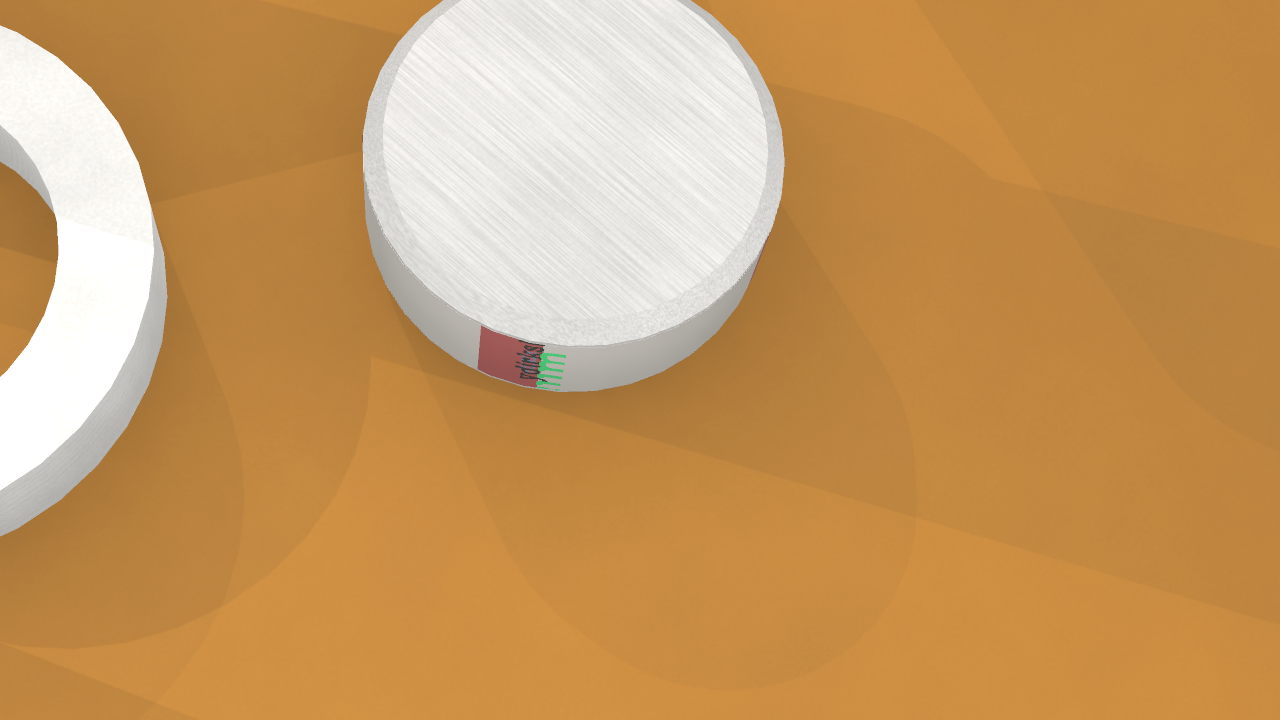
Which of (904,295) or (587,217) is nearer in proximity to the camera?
(587,217)

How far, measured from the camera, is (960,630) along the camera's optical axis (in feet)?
1.403

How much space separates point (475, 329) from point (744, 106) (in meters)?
0.071

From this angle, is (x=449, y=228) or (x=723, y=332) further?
(x=723, y=332)

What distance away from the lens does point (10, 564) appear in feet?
1.355

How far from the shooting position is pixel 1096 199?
46.5 centimetres

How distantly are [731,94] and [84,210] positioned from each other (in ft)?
0.429

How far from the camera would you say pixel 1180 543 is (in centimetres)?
43.9

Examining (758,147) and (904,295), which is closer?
(758,147)

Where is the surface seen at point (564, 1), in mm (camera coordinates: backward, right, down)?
(-429, -15, -73)

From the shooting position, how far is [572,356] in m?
0.413

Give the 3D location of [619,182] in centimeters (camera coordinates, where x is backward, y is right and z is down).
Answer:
(-41.6, -0.4, -3.5)

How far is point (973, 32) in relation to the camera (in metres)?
0.477

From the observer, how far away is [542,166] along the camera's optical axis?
1.364 feet

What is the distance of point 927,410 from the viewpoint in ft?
1.456

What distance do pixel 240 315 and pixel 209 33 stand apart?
66mm

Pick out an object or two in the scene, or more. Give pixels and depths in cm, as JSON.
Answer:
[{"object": "can", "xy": [570, 184], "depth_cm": 41.5}]

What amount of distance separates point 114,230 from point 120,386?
31 mm
